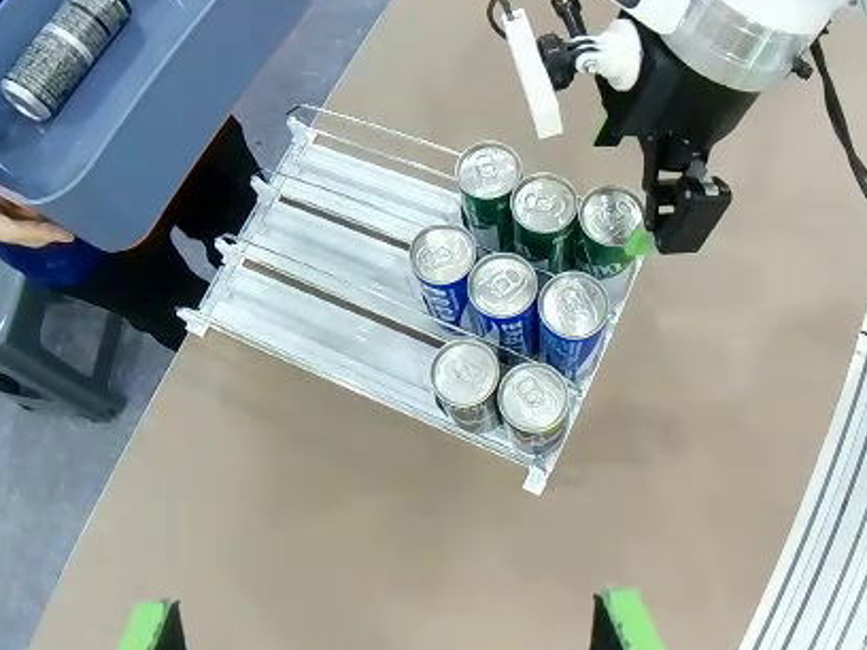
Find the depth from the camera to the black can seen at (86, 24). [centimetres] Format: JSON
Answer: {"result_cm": 54.1}
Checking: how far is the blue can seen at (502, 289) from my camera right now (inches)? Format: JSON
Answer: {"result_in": 21.7}
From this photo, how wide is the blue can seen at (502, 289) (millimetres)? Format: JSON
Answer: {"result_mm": 45}
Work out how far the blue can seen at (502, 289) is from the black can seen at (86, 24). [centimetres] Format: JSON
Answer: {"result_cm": 39.5}
